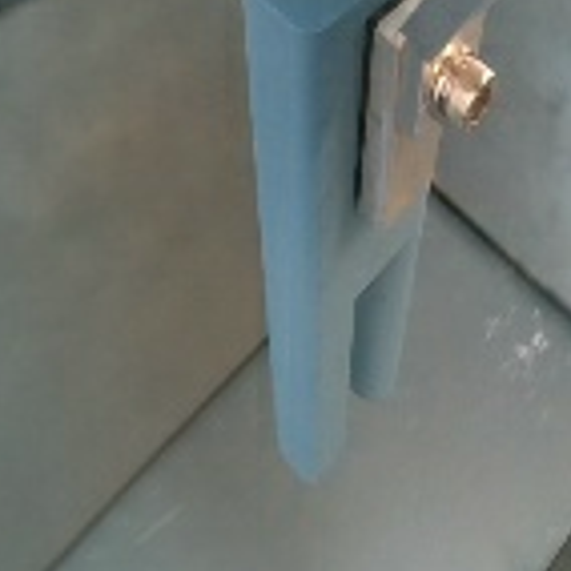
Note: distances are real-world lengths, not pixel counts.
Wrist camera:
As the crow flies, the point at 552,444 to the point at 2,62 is 37.9 centimeters.
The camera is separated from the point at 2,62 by 34.2 centimeters.
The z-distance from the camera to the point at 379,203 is 14.4 centimeters.
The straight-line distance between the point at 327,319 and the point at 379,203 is 4.1 centimeters.
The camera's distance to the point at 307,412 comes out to 20.8 centimeters.
